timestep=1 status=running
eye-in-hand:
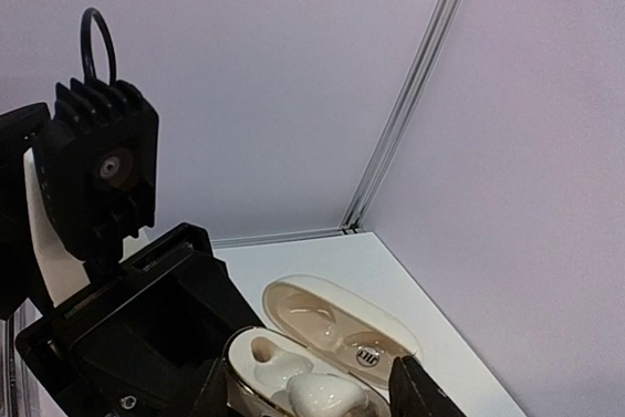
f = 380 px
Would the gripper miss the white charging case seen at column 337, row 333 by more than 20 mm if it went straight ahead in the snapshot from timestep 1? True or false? False
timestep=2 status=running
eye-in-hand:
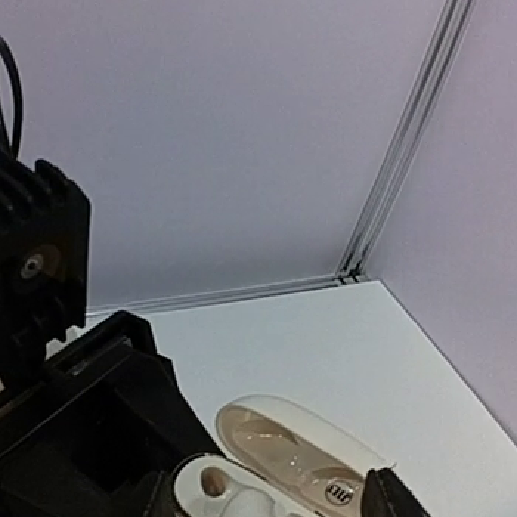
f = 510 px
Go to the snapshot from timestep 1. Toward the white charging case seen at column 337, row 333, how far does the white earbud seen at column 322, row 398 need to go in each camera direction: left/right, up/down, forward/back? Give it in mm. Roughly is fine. Right by 6 mm, up by 8 mm, forward by 24 mm
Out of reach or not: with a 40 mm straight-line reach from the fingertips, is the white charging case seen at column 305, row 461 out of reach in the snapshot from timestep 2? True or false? False
